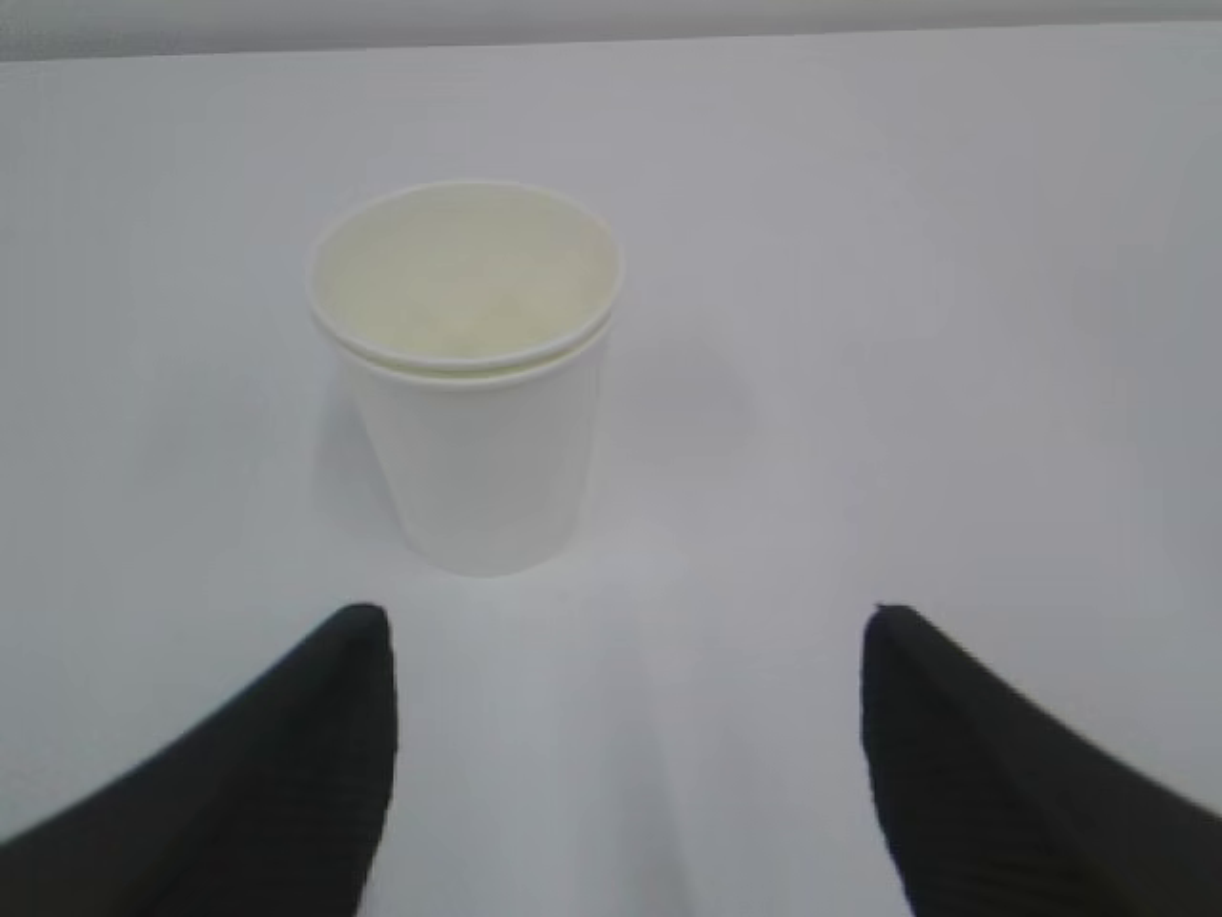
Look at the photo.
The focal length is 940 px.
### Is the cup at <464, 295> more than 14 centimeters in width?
no

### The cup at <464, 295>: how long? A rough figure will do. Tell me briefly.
The longest side of the cup at <464, 295> is approximately 11 centimeters.

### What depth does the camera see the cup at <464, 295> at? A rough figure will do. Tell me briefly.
The depth of the cup at <464, 295> is 25 centimeters.

